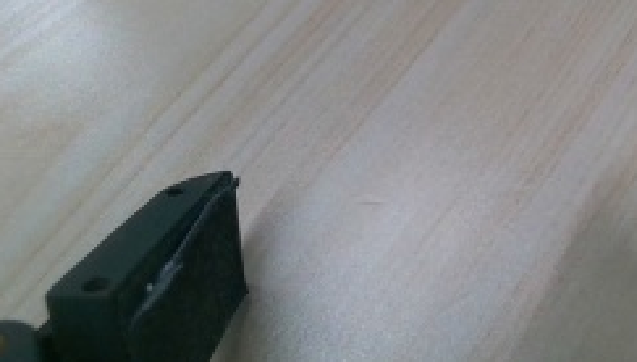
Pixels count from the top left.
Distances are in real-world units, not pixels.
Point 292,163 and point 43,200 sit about 4.9 cm from each other.
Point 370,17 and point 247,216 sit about 5.6 cm from each other.
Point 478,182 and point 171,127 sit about 6.5 cm from each other.
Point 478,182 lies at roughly 11.0 cm from the camera.
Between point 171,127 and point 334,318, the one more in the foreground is point 334,318.
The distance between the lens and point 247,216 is 11.3 cm.
